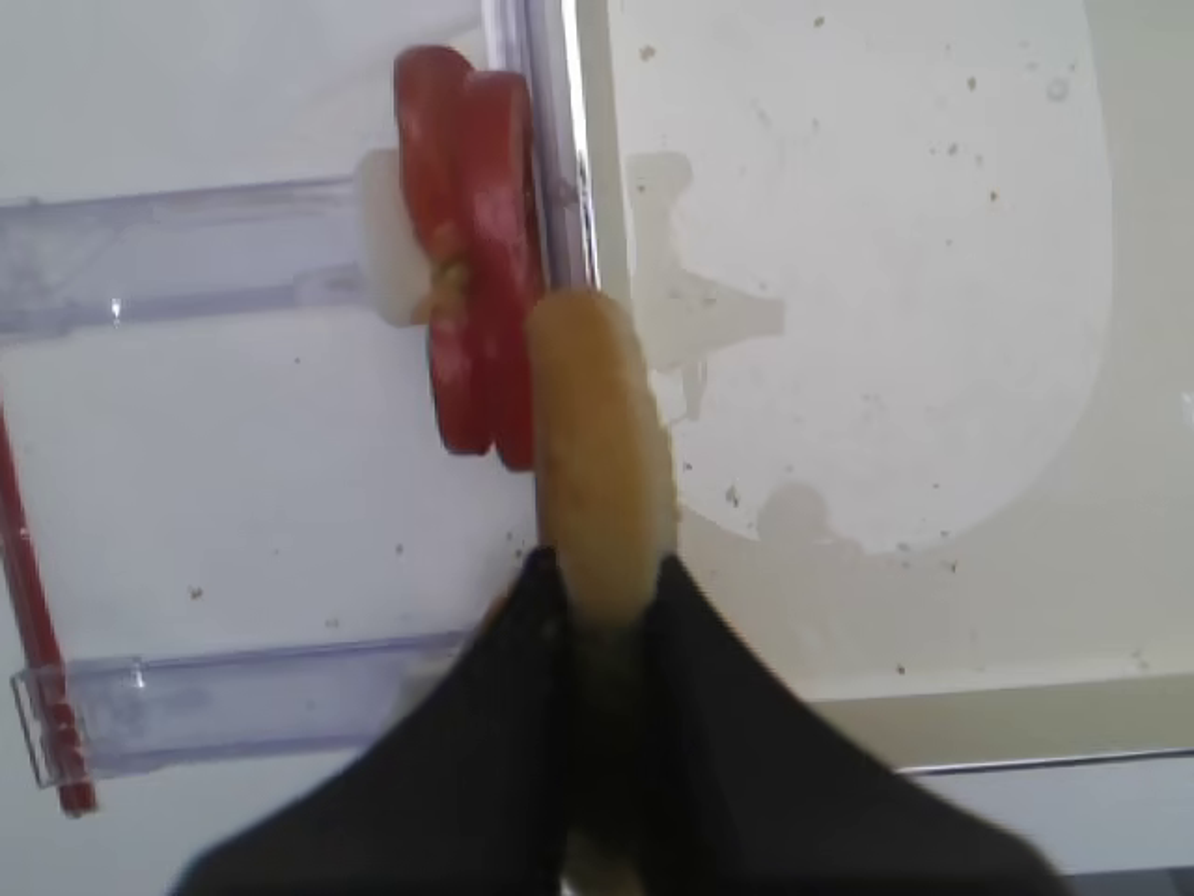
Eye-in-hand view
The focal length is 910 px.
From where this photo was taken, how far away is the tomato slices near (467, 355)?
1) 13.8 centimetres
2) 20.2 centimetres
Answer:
2) 20.2 centimetres
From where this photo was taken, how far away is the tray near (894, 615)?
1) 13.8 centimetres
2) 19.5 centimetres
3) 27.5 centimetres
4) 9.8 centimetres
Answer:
3) 27.5 centimetres
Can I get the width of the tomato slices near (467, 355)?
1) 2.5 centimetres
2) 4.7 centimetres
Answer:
1) 2.5 centimetres
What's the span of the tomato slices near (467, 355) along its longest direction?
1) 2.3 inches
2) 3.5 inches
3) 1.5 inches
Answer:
2) 3.5 inches
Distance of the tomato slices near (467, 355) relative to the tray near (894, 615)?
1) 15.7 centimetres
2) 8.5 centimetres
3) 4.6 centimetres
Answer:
1) 15.7 centimetres
